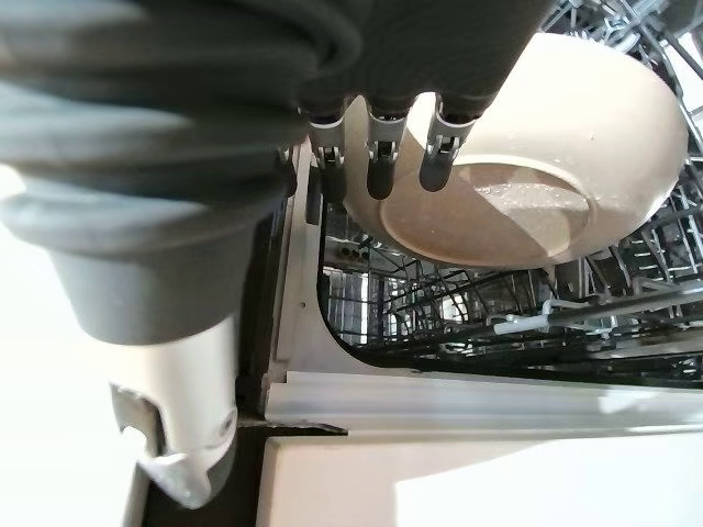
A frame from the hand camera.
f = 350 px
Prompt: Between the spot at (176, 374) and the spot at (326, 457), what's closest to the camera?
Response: I'd say the spot at (176, 374).

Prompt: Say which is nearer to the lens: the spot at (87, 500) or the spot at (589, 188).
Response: Closer: the spot at (87, 500)

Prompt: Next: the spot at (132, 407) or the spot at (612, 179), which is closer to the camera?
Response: The spot at (132, 407).

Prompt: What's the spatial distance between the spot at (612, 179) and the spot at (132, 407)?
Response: Close to 0.247 metres.

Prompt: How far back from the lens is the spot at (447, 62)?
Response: Around 0.069 metres.

